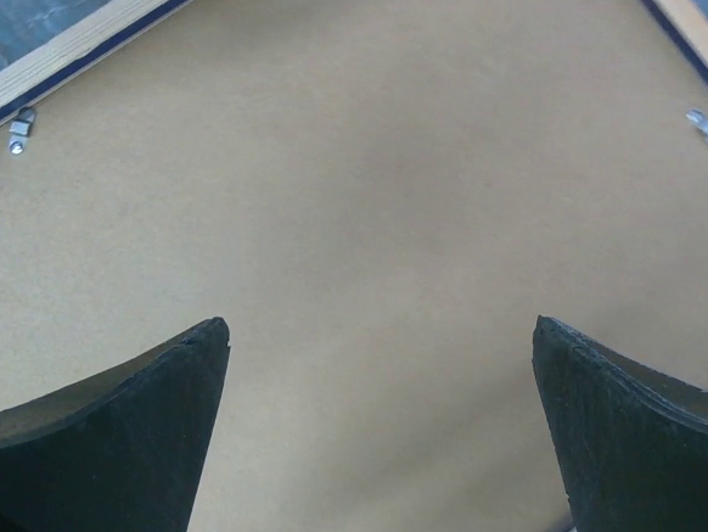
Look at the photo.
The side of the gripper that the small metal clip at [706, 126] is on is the right.
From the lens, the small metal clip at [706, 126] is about 10 inches away.
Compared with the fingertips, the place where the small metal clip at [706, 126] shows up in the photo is higher.
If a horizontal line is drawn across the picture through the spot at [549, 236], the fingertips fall below it.
